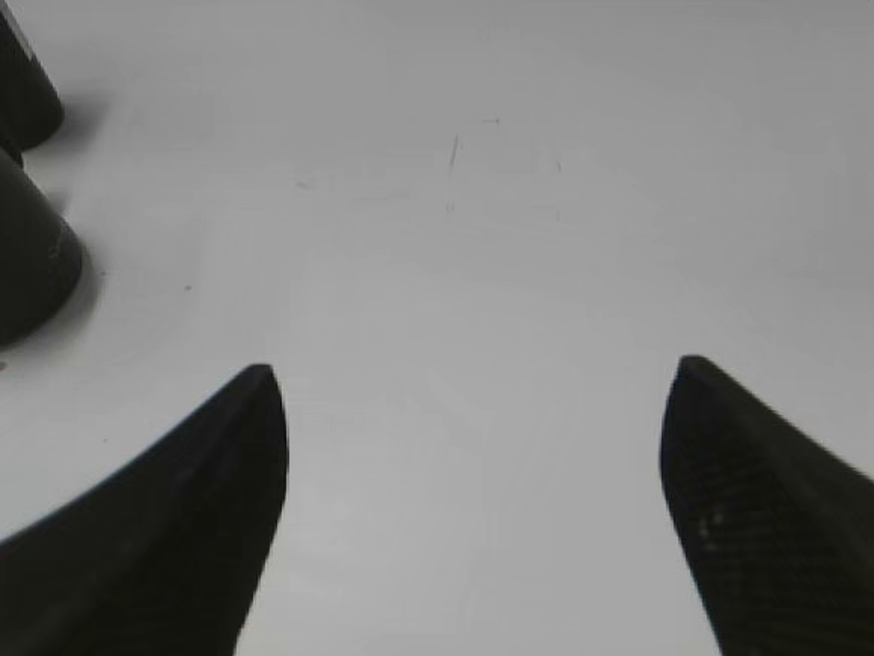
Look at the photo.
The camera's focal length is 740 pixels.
Horizontal alignment with the mug at (x=27, y=249) requires moving which way, left or right?
1. right
2. left
2. left

Robot, how far forward along the approach axis is the mug at (x=27, y=249) from your fingertips?
1. 365 millimeters
2. 236 millimeters
2. 236 millimeters

